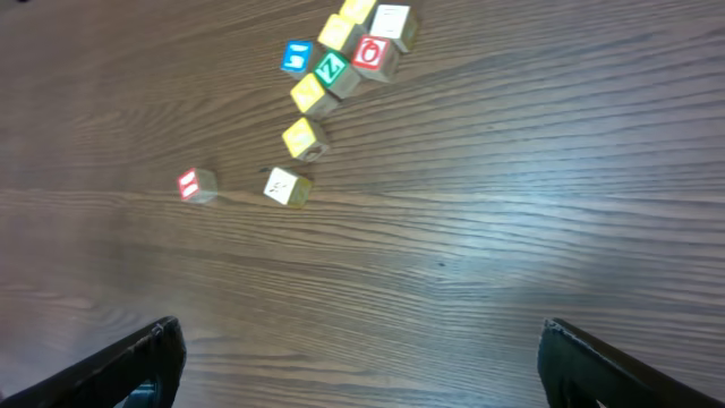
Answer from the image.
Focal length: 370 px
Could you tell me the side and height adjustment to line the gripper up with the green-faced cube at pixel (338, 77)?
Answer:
Jog 2.2 cm left and 3.5 cm up.
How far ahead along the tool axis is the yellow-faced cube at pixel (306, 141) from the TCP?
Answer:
The yellow-faced cube at pixel (306, 141) is 27.2 cm ahead.
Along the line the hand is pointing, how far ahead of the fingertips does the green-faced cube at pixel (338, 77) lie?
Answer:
I'd say 28.9 cm.
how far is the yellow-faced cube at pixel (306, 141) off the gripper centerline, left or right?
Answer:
Around 5.2 cm left.
